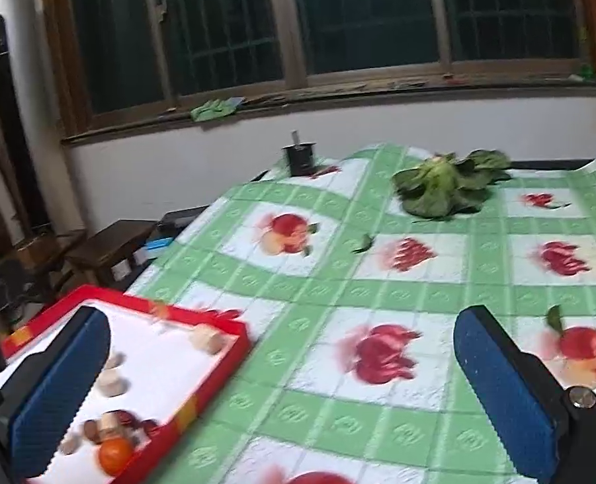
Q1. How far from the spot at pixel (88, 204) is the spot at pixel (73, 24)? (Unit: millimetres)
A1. The Euclidean distance from the spot at pixel (73, 24) to the spot at pixel (88, 204) measures 1040 millimetres.

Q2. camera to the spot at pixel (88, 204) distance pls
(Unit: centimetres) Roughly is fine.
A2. The spot at pixel (88, 204) appears at a camera distance of 210 centimetres.

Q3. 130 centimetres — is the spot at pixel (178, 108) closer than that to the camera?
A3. nope

